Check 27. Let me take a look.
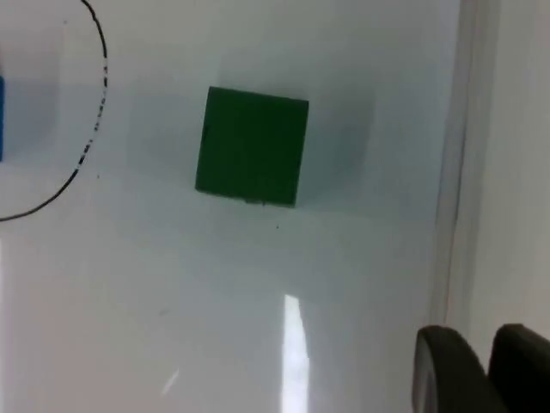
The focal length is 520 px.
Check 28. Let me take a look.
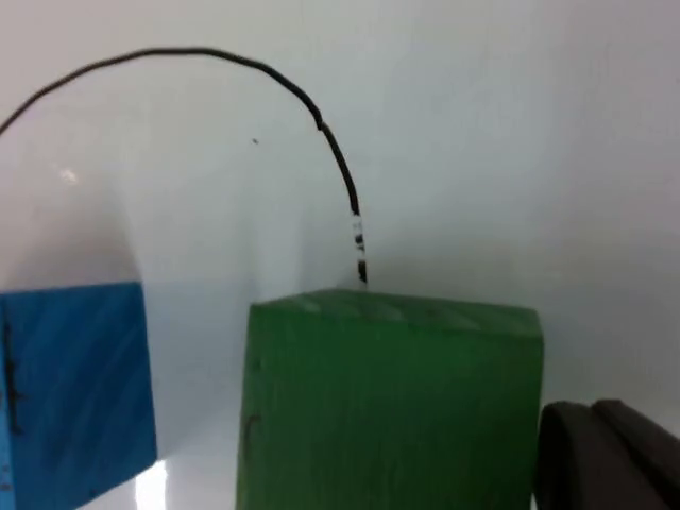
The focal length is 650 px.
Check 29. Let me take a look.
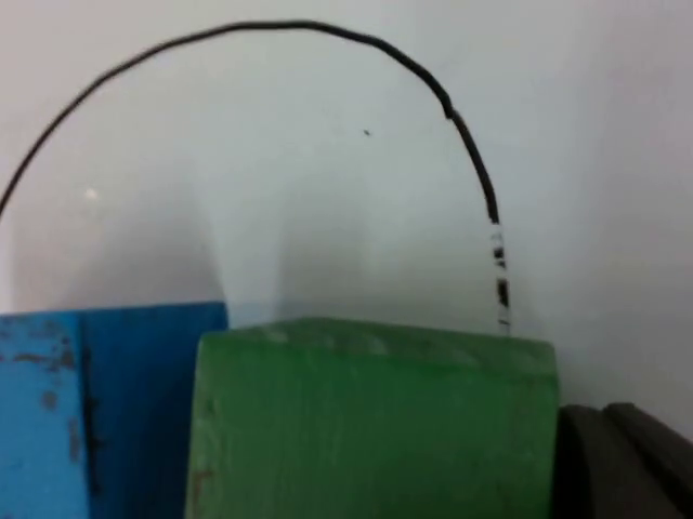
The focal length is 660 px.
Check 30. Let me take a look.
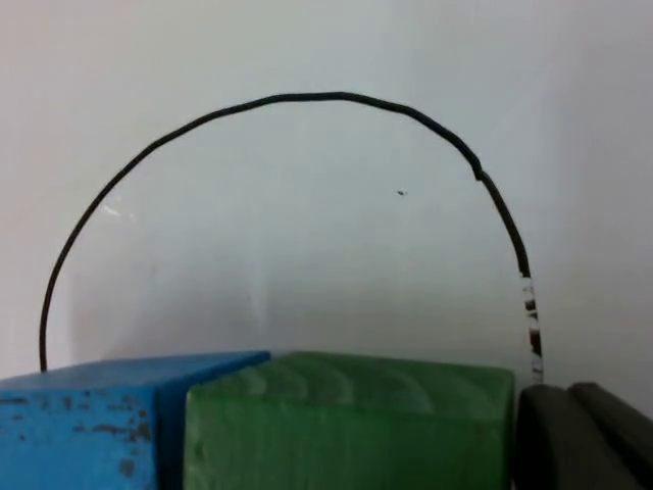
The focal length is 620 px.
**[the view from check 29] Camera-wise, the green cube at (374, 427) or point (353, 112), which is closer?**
green cube at (374, 427)

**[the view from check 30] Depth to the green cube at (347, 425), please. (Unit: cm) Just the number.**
9.0

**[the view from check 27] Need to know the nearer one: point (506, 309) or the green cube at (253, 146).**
green cube at (253, 146)

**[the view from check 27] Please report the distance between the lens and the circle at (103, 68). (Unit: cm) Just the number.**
30.3

